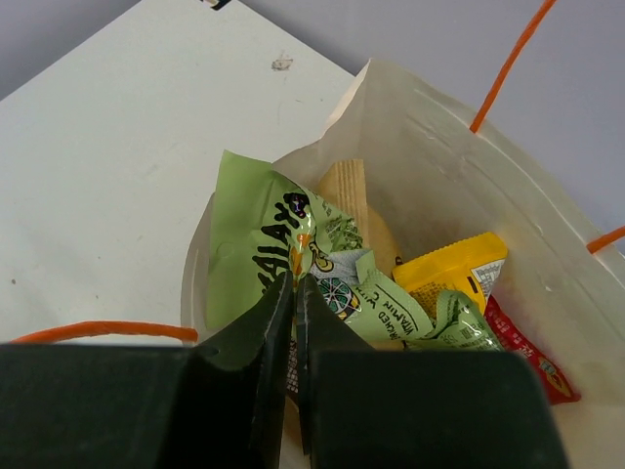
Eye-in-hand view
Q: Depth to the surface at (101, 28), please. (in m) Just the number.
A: 0.619
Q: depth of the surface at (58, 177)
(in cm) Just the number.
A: 49.7
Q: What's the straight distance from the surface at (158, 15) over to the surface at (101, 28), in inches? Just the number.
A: 4.2
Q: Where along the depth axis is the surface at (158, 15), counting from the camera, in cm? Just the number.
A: 59.7
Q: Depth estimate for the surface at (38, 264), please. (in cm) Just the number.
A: 45.3
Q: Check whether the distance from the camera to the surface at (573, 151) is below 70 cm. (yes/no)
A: yes
